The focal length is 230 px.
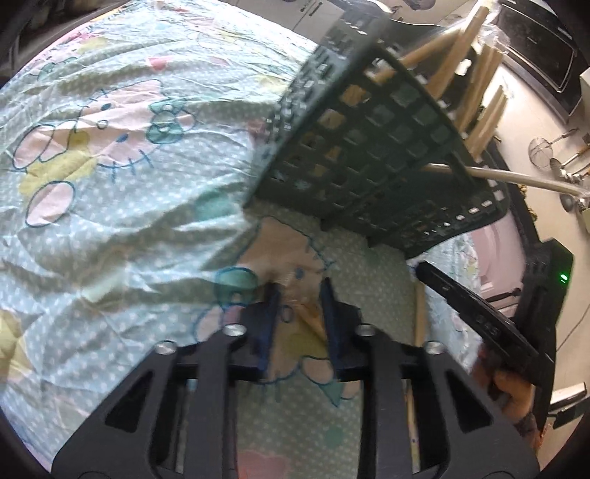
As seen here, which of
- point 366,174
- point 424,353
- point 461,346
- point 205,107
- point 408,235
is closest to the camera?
point 424,353

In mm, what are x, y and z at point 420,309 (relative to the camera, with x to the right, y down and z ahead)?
(115, 68, 176)

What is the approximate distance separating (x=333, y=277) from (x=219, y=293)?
0.240 feet

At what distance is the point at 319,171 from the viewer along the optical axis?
11.1 cm

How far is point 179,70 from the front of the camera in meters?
0.135

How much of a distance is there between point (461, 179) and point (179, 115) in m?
0.181

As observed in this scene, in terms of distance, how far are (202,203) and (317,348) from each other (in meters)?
0.101

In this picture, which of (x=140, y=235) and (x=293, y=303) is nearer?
(x=140, y=235)

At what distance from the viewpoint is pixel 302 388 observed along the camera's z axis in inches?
4.00

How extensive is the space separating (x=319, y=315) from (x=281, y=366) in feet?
0.123

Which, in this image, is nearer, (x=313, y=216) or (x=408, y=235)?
(x=313, y=216)

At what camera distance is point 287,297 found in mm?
119

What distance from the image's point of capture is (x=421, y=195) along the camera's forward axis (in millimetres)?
125

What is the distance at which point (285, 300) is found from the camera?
118mm

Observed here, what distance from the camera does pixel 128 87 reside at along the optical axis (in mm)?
104

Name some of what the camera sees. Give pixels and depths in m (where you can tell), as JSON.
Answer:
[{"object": "dark green lattice basket", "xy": [369, 158], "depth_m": 0.101}, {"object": "oven", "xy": [535, 55]}]

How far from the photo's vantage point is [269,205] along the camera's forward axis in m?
0.135

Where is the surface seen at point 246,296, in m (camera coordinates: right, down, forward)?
(-0.024, 0.030, 0.107)
